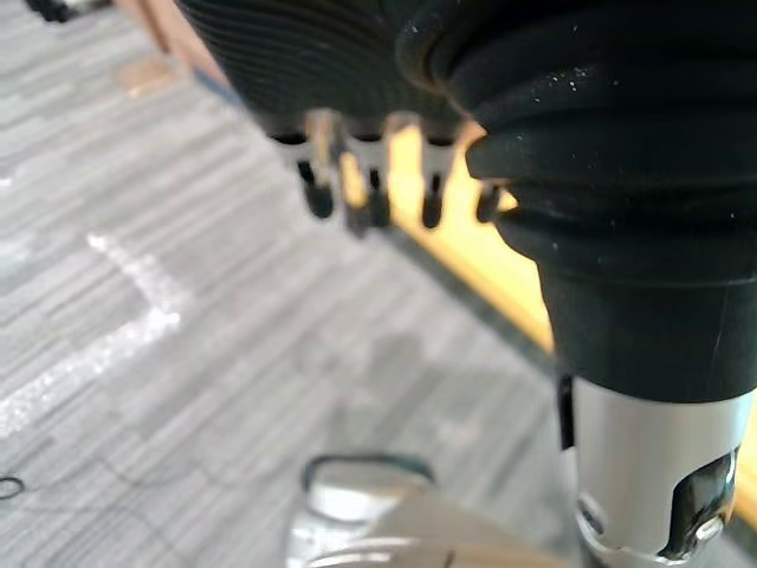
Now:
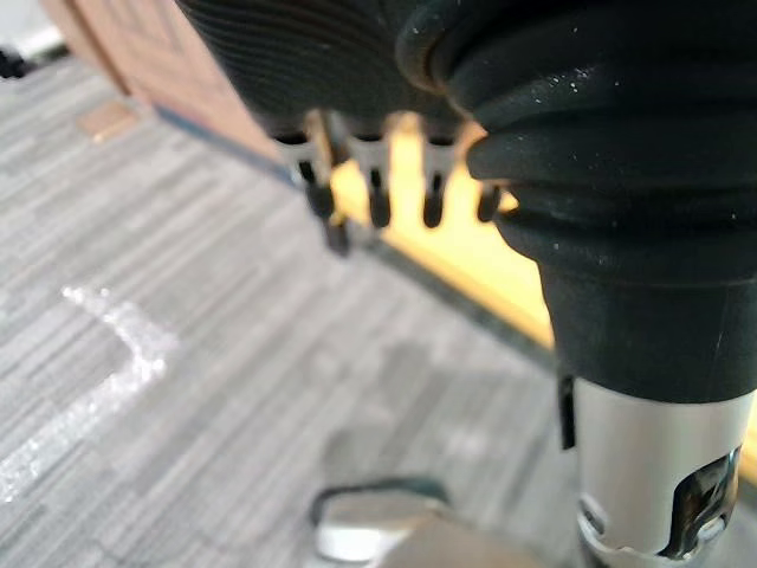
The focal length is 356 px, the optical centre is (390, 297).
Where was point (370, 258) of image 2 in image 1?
[386, 242]
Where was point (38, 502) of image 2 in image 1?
[47, 433]
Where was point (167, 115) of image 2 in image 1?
[203, 78]
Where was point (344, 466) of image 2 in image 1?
[338, 437]
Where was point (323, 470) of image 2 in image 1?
[319, 437]
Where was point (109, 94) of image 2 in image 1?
[148, 49]
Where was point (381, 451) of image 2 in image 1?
[375, 428]
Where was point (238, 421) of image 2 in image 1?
[243, 382]
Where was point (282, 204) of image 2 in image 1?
hidden
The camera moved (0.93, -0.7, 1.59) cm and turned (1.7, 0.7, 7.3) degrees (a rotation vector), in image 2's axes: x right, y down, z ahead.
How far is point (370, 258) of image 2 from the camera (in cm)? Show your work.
Same point in image 1: (386, 242)
Lens distortion: small
Without the rotation = (386, 242) rotated by (-1.7, -0.7, -7.3) degrees = (375, 254)
Parallax in x = 375 − 370 = 5 px, too small to triangulate
Depth by eye ≈ 63.4 cm
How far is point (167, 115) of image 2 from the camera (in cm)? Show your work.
Same point in image 1: (203, 78)
Lens distortion: small
Without the rotation = (203, 78) rotated by (-1.7, -0.7, -7.3) degrees = (175, 116)
Parallax in x = 175 − 167 = 8 px, too small to triangulate
Depth by eye ≈ 78.3 cm
